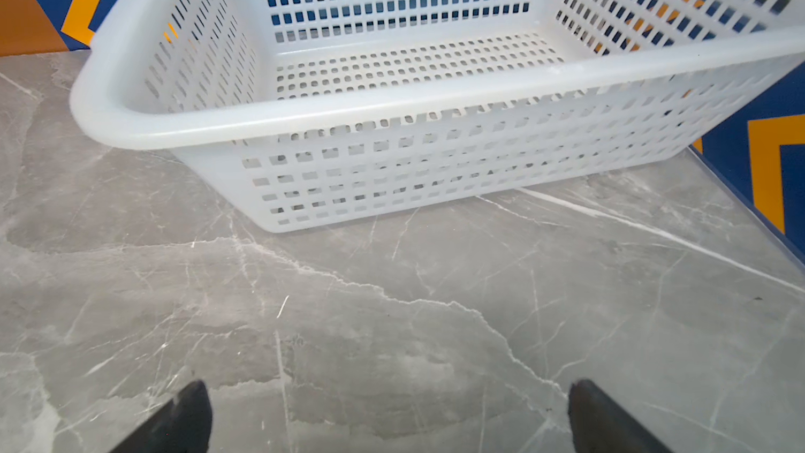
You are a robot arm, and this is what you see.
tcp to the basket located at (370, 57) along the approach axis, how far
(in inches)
11.3 inches
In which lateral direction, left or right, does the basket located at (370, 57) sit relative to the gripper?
left
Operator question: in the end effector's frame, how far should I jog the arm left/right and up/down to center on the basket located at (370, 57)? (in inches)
left 0.5 inches / up 1.7 inches
